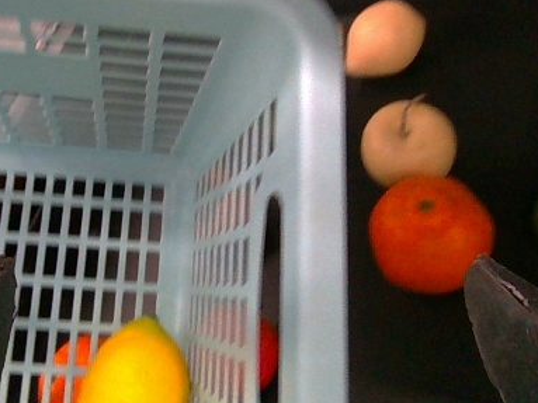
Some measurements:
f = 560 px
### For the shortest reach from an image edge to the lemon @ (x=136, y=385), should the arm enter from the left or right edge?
Left

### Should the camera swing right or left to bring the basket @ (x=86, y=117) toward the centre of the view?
Left

